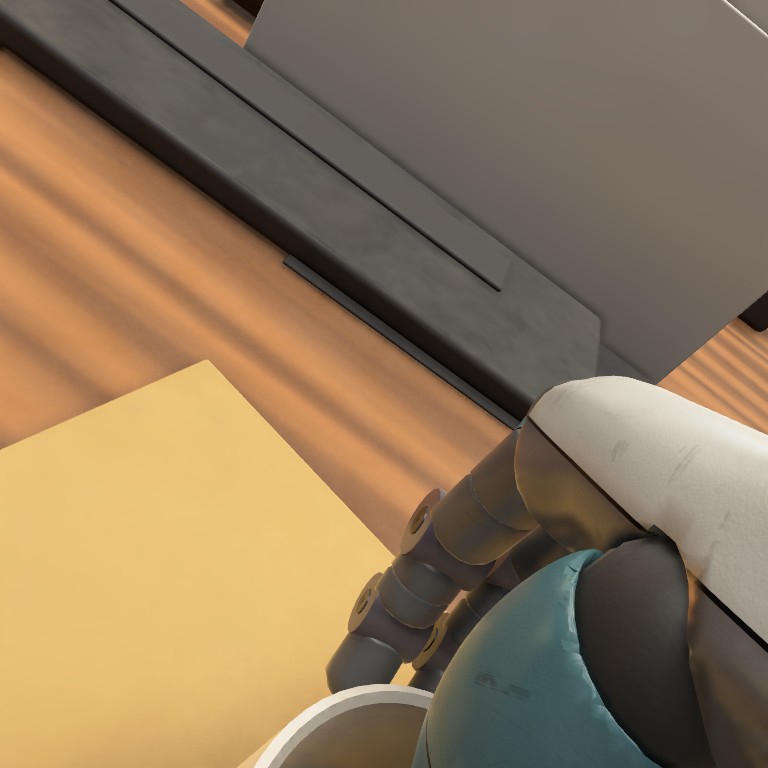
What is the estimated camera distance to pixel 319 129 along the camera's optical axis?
1.700ft

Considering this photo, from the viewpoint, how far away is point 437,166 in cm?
56.0

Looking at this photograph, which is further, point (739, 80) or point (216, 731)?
point (739, 80)

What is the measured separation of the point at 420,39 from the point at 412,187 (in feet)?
0.343

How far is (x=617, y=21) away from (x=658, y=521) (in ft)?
1.562

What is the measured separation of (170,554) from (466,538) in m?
0.126

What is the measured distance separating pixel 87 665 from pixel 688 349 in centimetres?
51.3

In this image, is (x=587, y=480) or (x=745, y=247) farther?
(x=745, y=247)

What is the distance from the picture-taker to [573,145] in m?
0.523

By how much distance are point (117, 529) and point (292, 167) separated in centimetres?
29.3

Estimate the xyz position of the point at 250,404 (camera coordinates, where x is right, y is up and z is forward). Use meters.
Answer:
(-0.062, -0.010, 0.326)

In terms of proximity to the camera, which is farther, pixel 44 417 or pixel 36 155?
pixel 36 155

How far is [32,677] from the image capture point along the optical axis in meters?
0.207

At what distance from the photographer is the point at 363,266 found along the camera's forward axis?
433 millimetres

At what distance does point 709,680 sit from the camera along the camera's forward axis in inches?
3.04

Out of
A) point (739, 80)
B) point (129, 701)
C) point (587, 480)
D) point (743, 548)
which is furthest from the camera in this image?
point (739, 80)

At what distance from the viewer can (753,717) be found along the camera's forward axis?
0.232 feet

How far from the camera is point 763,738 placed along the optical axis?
70 millimetres

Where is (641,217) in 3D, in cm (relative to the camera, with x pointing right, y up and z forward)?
(19.6, 12.7, 53.6)

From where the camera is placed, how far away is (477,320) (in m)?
0.466

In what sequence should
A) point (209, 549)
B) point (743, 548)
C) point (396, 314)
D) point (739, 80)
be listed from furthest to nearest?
1. point (739, 80)
2. point (396, 314)
3. point (209, 549)
4. point (743, 548)

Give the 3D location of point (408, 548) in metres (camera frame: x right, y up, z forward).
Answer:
(0.007, -0.045, 0.194)

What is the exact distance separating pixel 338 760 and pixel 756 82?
49.1 cm
